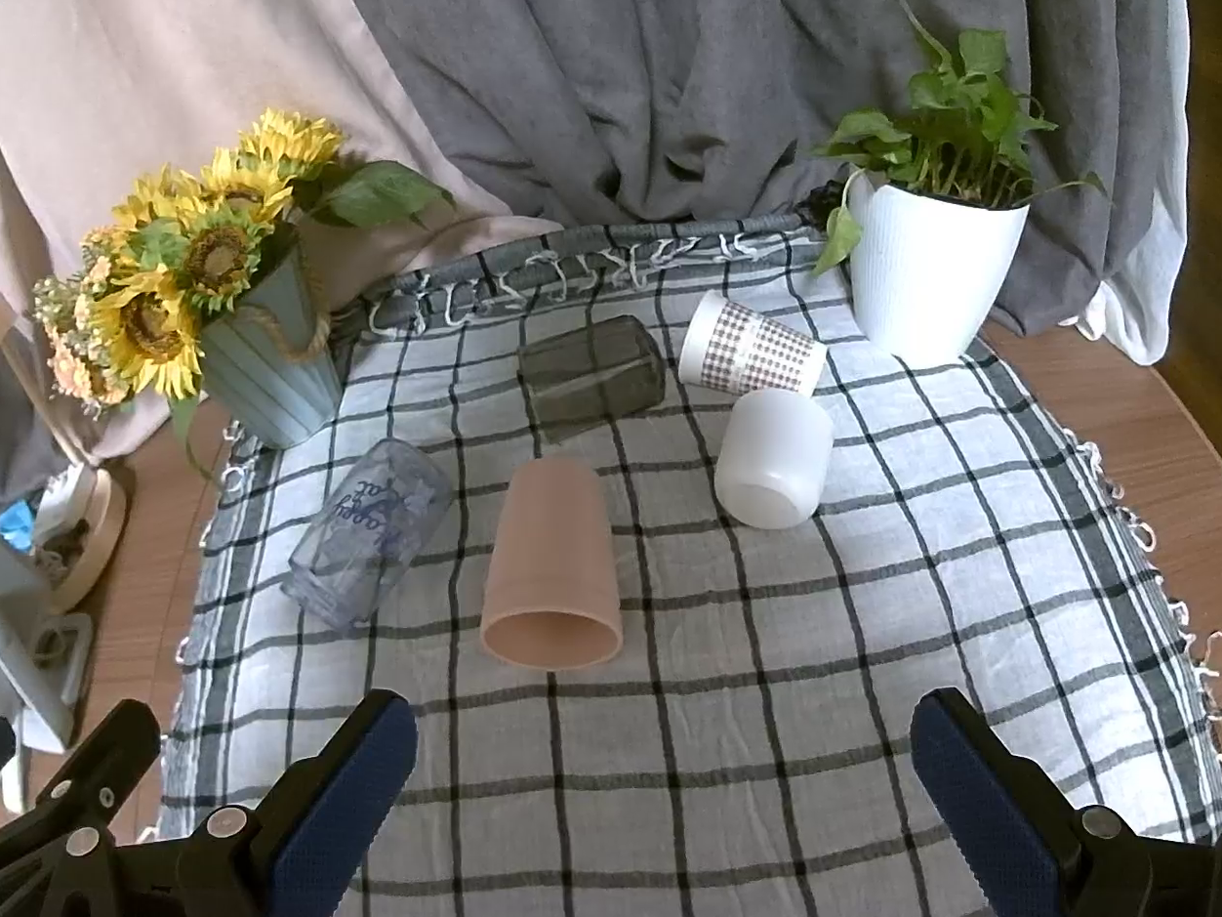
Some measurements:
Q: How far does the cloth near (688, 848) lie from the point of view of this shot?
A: The camera is 10.7 in from the cloth near (688, 848).
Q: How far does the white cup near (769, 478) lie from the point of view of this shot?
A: The camera is 13.1 in from the white cup near (769, 478).
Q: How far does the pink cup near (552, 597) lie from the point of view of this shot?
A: The camera is 11.1 in from the pink cup near (552, 597).
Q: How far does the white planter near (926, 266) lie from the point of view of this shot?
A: The camera is 14.6 in from the white planter near (926, 266).
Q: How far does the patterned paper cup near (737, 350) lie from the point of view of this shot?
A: The camera is 15.7 in from the patterned paper cup near (737, 350).
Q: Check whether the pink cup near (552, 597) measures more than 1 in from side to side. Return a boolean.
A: true
